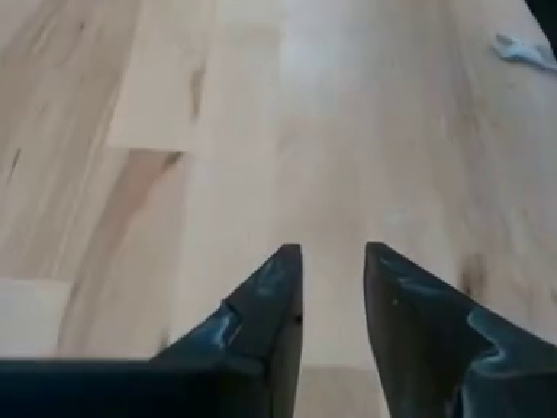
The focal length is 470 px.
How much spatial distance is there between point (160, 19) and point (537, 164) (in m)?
0.245

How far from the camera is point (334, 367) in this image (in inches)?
7.95

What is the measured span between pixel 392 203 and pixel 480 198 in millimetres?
52

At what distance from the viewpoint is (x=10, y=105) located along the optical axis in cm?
24.6

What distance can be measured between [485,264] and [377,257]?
15.9 cm

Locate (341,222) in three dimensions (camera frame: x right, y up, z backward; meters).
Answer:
(0.032, -0.007, -0.238)

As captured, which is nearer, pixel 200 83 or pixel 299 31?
pixel 200 83

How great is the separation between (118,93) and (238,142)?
72mm

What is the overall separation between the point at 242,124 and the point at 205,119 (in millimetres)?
21

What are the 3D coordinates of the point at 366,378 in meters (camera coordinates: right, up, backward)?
(0.037, -0.071, -0.202)

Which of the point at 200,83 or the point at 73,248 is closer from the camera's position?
the point at 73,248

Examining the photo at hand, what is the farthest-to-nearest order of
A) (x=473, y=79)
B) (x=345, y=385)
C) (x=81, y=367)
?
(x=473, y=79) → (x=345, y=385) → (x=81, y=367)

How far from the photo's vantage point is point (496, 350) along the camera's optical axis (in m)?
0.062

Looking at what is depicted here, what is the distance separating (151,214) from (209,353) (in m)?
0.173

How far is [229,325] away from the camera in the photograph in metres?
0.069

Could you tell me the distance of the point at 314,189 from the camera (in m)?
0.245

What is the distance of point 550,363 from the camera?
5.9 centimetres

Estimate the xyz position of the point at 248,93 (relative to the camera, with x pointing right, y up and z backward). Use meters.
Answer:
(-0.017, 0.067, -0.272)

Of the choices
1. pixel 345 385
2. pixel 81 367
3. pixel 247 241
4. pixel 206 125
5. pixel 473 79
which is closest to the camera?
pixel 81 367

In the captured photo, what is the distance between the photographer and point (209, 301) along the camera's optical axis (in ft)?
0.686

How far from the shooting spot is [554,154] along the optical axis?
0.920 feet

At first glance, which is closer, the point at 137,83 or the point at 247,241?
the point at 247,241

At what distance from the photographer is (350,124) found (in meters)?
0.271
